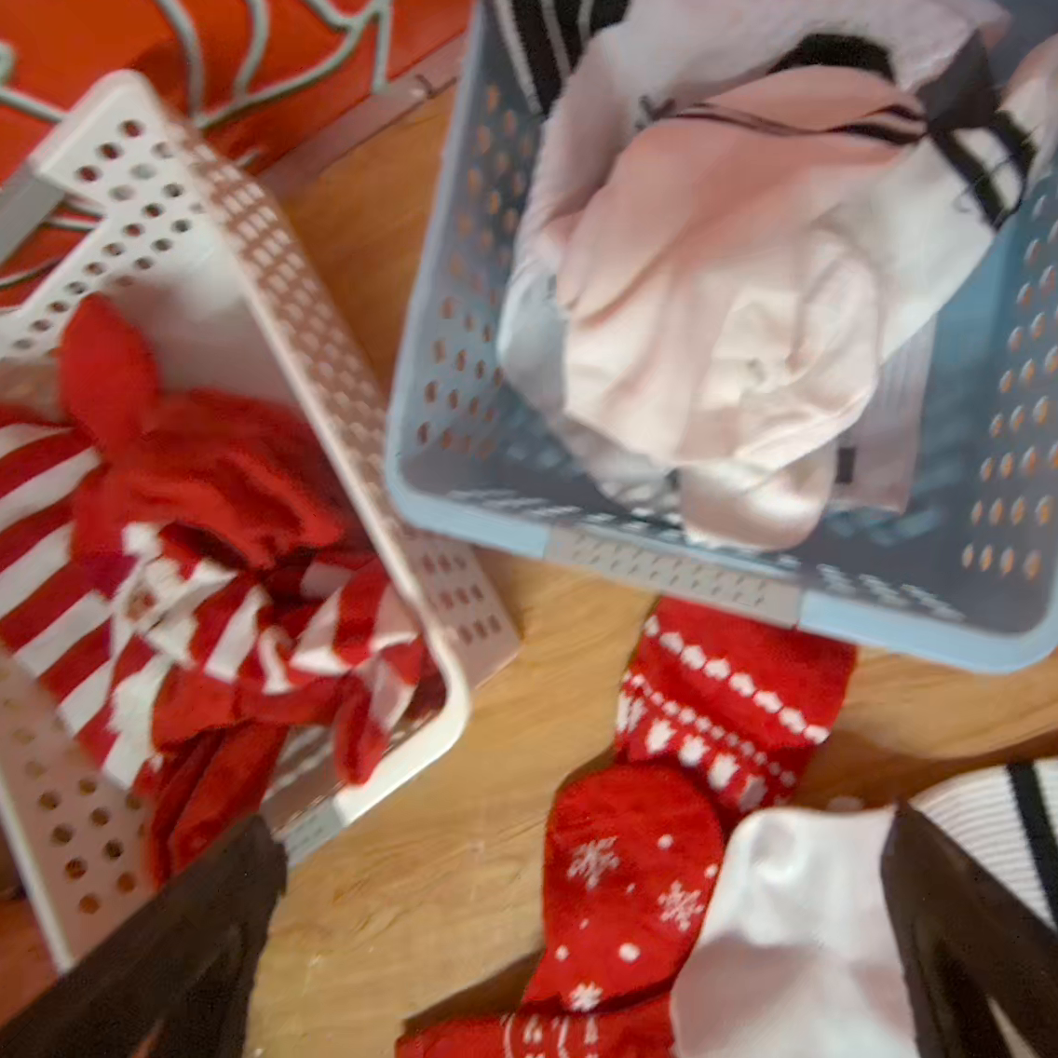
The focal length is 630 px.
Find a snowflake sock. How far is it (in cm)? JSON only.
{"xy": [728, 684], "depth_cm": 26.0}
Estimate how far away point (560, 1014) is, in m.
0.261
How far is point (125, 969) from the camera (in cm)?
6.6
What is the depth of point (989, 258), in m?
0.241
